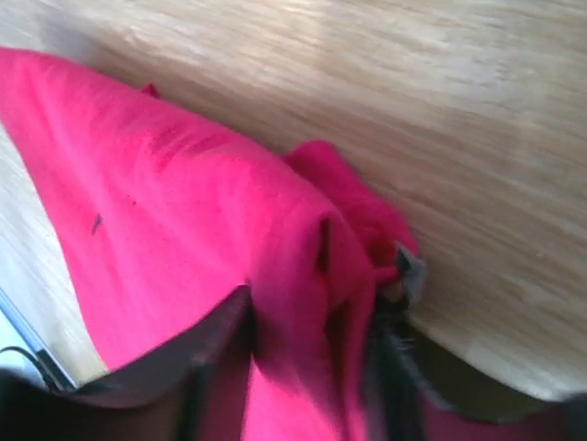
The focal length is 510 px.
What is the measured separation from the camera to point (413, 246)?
0.413ft

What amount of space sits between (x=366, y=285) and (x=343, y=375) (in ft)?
0.08

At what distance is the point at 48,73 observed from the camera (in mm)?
210

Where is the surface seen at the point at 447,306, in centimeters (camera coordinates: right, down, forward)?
(4.0, 2.2, 12.8)

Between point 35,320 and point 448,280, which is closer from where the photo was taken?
point 448,280

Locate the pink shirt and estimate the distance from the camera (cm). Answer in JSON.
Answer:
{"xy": [157, 211], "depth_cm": 17.4}

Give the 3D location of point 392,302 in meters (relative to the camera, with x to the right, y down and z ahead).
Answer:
(0.025, 0.020, 0.125)

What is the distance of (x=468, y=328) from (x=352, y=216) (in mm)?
41

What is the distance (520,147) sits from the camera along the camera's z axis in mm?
98

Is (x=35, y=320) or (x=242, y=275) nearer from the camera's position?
(x=242, y=275)

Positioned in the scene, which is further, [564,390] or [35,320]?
[35,320]

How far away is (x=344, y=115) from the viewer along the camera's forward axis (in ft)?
0.42

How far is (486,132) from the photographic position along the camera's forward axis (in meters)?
0.10

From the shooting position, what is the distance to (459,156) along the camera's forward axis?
0.11 metres

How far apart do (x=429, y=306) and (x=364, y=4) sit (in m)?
0.08

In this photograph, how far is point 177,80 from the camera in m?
0.18

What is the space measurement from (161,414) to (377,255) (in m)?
0.07

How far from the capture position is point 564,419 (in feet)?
0.11
